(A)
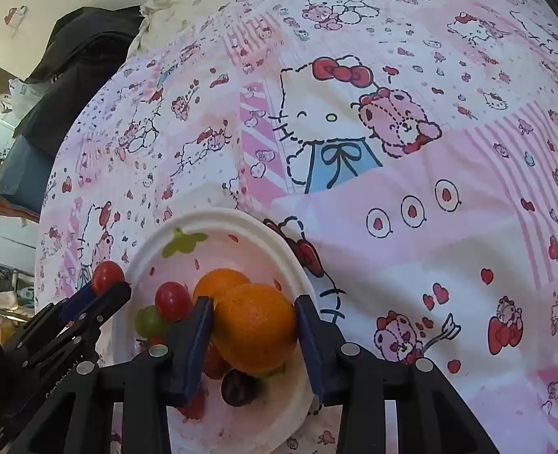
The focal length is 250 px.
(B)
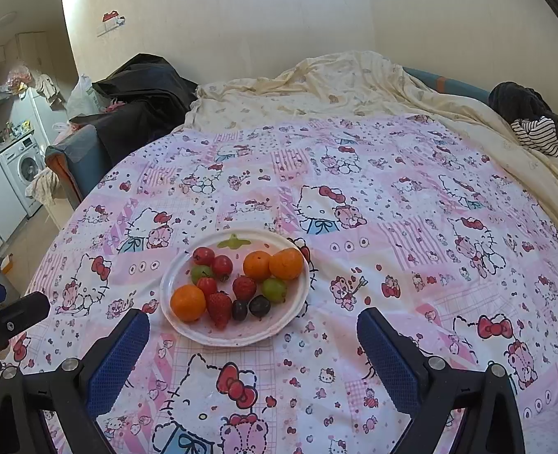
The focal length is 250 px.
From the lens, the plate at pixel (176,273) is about 33 cm away.
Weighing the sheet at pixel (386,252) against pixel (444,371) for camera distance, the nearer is pixel (444,371).
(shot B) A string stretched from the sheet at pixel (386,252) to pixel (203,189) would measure 38 cm.
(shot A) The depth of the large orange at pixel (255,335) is 10 cm.
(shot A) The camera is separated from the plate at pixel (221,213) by 18 cm.
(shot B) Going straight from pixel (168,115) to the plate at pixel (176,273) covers 102 cm.
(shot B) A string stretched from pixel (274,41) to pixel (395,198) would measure 142 cm.
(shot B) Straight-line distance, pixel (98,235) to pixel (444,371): 51 cm.
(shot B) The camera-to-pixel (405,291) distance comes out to 29 cm.
